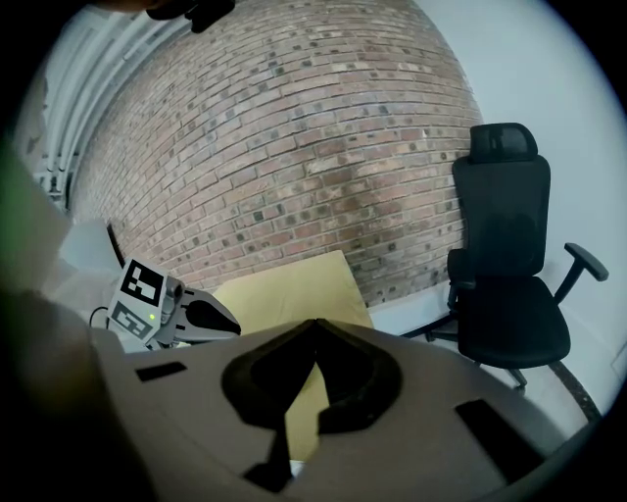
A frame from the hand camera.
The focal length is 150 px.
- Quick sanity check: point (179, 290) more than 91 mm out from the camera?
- Yes.
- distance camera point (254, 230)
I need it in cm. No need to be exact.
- Roughly 62 cm from the viewpoint.
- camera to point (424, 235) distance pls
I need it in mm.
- Approximately 620 mm.
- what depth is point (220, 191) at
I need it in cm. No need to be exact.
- Roughly 56 cm.
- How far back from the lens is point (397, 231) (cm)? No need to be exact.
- The depth is 62 cm.
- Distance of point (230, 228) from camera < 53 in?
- Yes.
